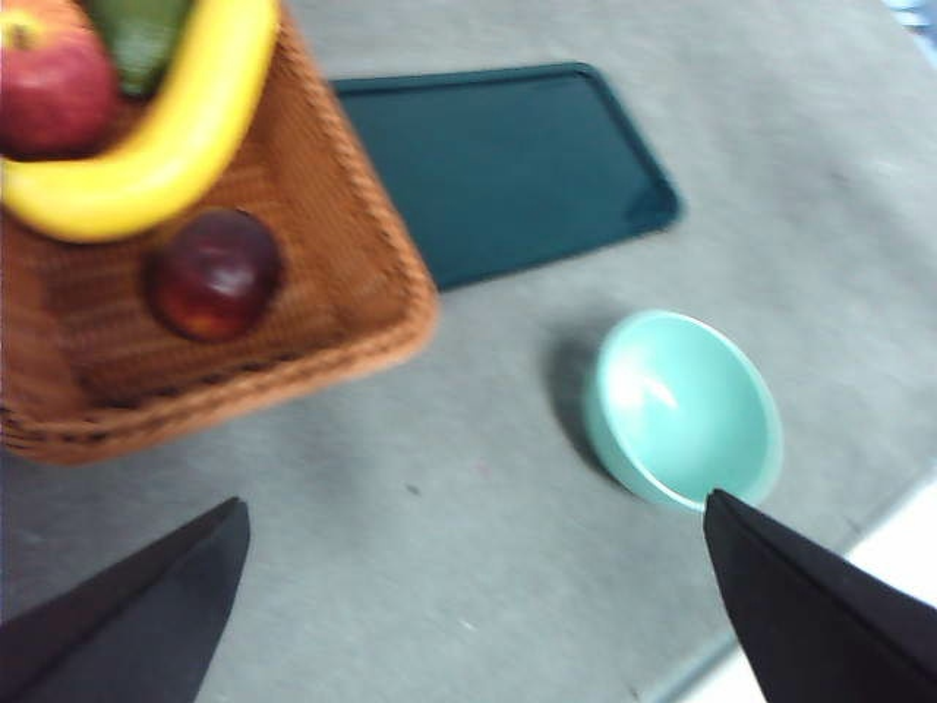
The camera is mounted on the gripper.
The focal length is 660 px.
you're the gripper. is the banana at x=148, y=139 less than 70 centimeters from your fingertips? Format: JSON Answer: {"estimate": true}
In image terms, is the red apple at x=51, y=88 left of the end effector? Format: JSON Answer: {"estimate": true}
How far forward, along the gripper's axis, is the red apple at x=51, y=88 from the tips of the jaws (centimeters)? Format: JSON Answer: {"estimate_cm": 21.4}
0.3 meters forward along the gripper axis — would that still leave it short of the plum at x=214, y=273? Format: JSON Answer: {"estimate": false}
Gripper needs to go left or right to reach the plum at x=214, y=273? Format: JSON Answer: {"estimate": "left"}
